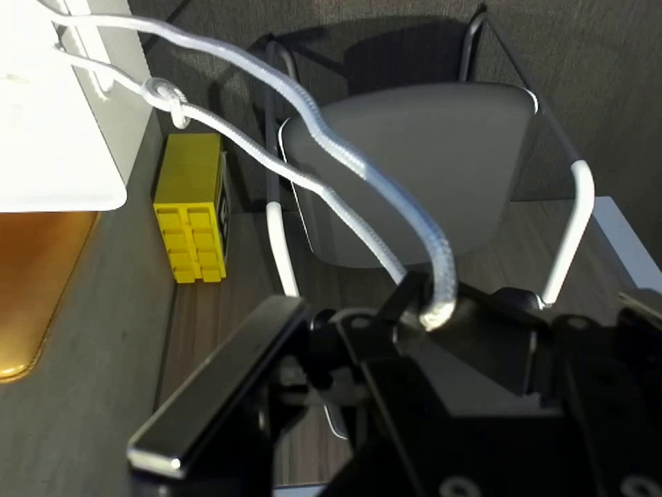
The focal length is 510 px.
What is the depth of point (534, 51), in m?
1.324
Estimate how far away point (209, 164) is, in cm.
137.5
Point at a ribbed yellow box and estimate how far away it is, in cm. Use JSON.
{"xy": [191, 206], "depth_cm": 125.8}
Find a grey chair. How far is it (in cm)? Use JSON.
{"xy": [453, 152], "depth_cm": 98.9}
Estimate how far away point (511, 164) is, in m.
1.017
